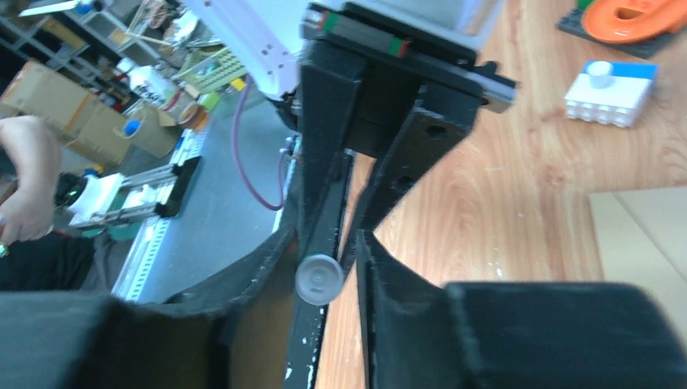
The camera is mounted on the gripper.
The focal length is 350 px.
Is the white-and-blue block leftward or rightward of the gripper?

Right

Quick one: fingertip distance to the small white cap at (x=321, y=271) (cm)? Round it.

Roughly 2 centimetres

